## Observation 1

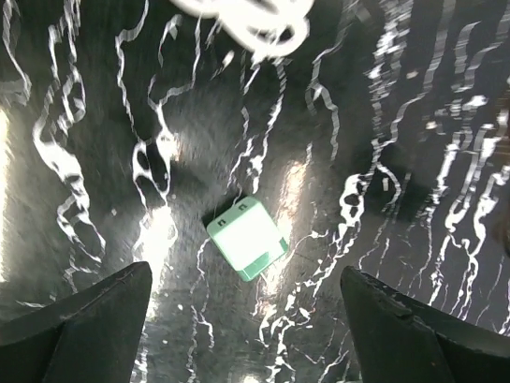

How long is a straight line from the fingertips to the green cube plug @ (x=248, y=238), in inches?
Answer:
3.9
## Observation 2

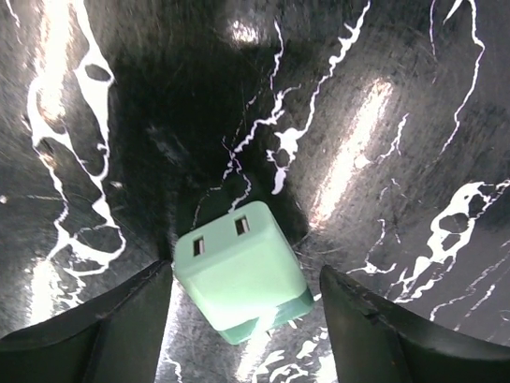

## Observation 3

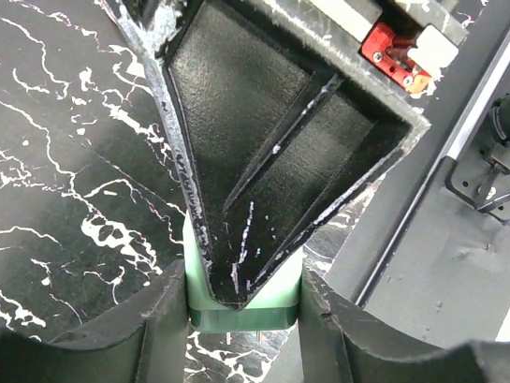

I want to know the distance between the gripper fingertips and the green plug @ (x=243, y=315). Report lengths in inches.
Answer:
1.0
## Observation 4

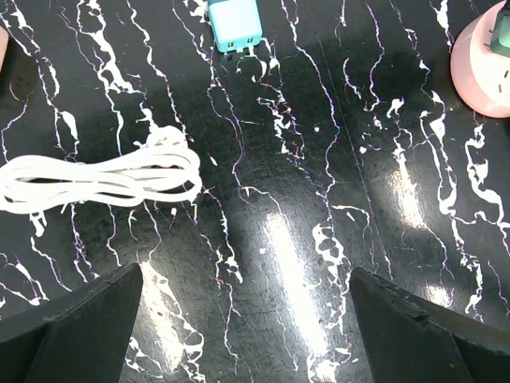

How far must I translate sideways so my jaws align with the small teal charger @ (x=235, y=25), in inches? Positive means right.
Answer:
-0.5
